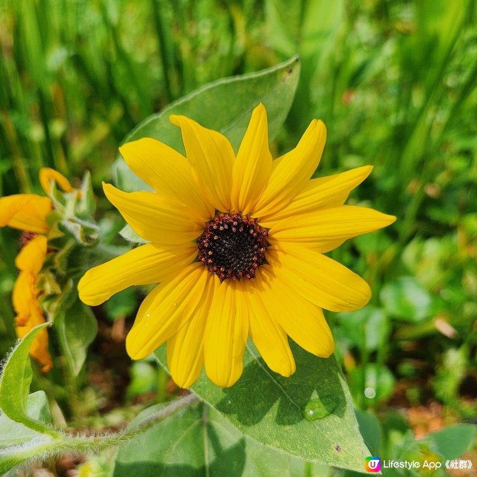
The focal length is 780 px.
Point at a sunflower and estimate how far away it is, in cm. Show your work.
Location: (233, 249)
Edges: (90, 304), (366, 166)
Size in pixels = √((366 − 90)² + (304 − 166)²) = 309 px
Actual size ≈ 8.2 cm
Depth = focal length × actual size ÷ size in pixels = 780 × 8.2 ÷ 309 = 20.7 cm
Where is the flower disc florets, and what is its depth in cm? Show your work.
Location: (232, 245)
Edges: (198, 250), (266, 242)
Size in pixels = √((266 − 198)² + (250 − 242)²) = 68 px
Actual size ≈ 1.9 cm
Depth = focal length × actual size ÷ size in pixels = 780 × 1.9 ÷ 68 = 21.8 cm
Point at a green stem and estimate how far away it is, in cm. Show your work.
Location: (89, 442)
Edges: (0, 463), (197, 400)
Size in pixels = √((197 − 0)² + (463 − 400)²) = 207 px
Actual size ≈ 5.6 cm
Depth = focal length × actual size ÷ size in pixels = 780 × 5.6 ÷ 207 = 21.1 cm
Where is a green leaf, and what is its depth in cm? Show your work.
Location: (288, 407)
Edges: (155, 353), (368, 452)
Size in pixels = √((368 − 155)² + (452 − 353)²) = 235 px
Actual size ≈ 6.4 cm
Depth = focal length × actual size ÷ size in pixels = 780 × 6.4 ÷ 235 = 21.2 cm
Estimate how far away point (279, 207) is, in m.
0.213
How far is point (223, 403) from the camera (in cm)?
21.4
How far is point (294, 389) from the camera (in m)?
0.216
